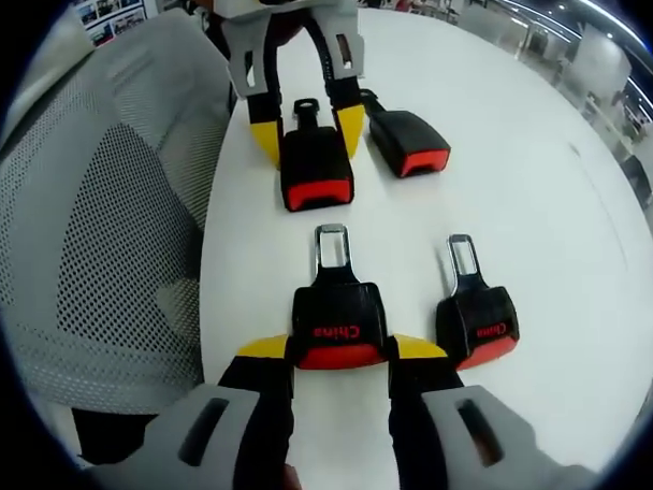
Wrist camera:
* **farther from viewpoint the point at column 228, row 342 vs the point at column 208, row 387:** The point at column 228, row 342.
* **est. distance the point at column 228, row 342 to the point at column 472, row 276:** 17.2 cm.
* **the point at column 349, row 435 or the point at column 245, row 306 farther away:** The point at column 245, row 306.
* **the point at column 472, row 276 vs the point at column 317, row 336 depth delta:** 2.4 cm.
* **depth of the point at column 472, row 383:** 11.0 cm.
